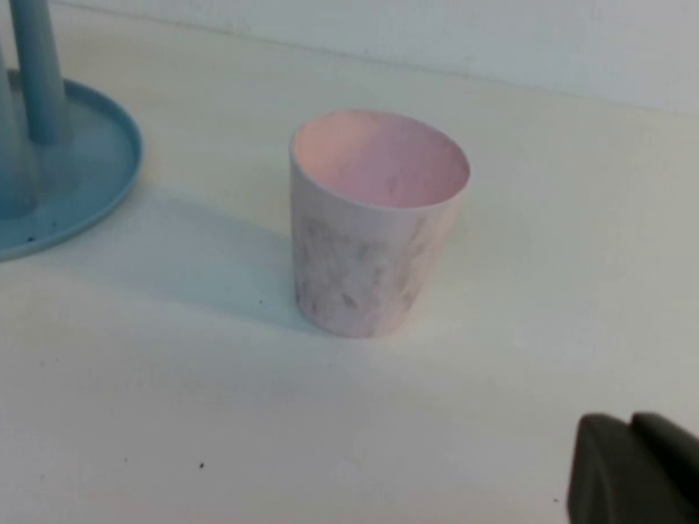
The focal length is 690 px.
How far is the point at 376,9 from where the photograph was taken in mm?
521

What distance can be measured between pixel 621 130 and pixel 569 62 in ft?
0.218

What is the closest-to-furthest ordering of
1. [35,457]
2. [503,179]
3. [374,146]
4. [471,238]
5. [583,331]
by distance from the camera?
[35,457] → [374,146] → [583,331] → [471,238] → [503,179]

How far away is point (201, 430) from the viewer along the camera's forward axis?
277mm

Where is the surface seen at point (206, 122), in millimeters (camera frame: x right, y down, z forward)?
(-91, -88, 444)

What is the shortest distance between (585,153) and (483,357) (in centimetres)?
21.6

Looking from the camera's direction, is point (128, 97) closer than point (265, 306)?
No

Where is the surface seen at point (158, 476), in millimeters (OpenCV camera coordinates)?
(-72, 81, 260)

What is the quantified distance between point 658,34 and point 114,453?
460mm

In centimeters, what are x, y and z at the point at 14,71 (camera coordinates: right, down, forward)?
(-20.1, -11.5, 42.3)

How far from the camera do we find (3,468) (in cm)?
25.4

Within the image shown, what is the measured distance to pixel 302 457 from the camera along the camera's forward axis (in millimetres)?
275

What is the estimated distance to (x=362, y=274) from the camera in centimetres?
28.9

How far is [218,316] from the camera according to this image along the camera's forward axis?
0.324m

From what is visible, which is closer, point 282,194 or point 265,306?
point 265,306

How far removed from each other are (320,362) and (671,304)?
19.7cm

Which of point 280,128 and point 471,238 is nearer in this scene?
point 471,238

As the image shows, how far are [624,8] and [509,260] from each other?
23.7cm

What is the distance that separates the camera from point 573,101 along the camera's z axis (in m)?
0.536

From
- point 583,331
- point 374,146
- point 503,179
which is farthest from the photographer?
point 503,179

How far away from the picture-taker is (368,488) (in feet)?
0.882

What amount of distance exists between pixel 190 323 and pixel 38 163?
144 millimetres

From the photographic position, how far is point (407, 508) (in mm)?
264
